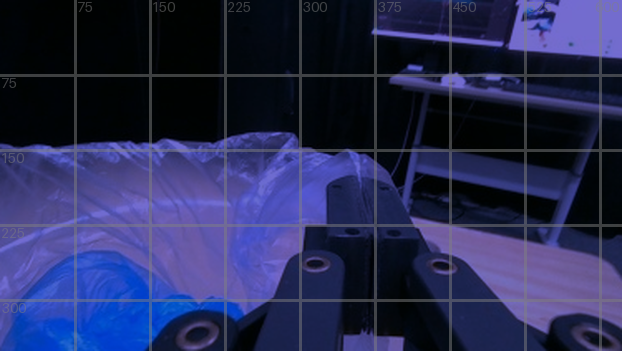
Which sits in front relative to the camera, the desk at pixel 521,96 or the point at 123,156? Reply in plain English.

In the depth comparison of the desk at pixel 521,96 and the point at 123,156, the closer one is the point at 123,156.

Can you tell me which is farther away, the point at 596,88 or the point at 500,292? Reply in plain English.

Of the two, the point at 596,88 and the point at 500,292, the farther is the point at 596,88.

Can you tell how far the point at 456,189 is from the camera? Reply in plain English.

In camera coordinates, the point at 456,189 has a depth of 2.05 metres.

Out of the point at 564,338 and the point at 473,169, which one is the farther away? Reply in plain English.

Of the point at 564,338 and the point at 473,169, the one sitting further away is the point at 473,169.

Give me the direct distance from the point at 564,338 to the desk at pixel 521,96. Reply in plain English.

The distance from the point at 564,338 to the desk at pixel 521,96 is 1.46 metres.

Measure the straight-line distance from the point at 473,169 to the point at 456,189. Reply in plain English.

Taking depth into account, the point at 473,169 and the point at 456,189 are 0.33 metres apart.

